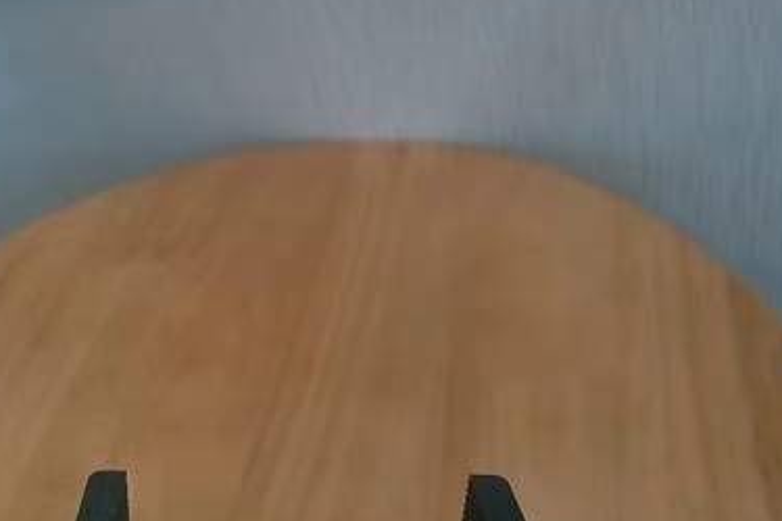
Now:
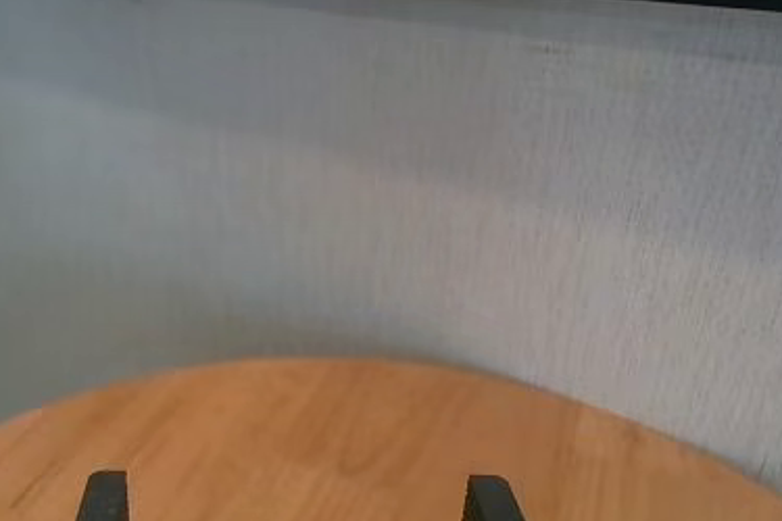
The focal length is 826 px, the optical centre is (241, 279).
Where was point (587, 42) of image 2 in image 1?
out of view
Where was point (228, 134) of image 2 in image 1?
[13, 7]
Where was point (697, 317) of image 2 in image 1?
[403, 25]
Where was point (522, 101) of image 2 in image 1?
out of view
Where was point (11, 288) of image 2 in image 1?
out of view
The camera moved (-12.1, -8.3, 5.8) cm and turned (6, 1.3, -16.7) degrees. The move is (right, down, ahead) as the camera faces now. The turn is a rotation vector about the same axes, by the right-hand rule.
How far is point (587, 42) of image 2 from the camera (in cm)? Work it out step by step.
Match in image 1: out of view, so can't triangulate
Estimated depth ≈ 39.2 cm
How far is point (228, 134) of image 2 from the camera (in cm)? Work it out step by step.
Match in image 1: (13, 7)
Lens distortion: small
With the camera's turn undone = (13, 7) rotated by (-6, -1.3, 16.7) degrees = (74, 43)
Parallax in x = 74 - 228 = -154 px
Pixels from centre = 74 - 241 = -167 px
Depth = (focal length × move right - pixels from centre × move ahead) / parallax = (826 × (-12.1) - (-167) × 5.8) / (-154) = (-9994.6 - (-968.6)) / (-154) = -9026 / (-154) = 58.6 cm
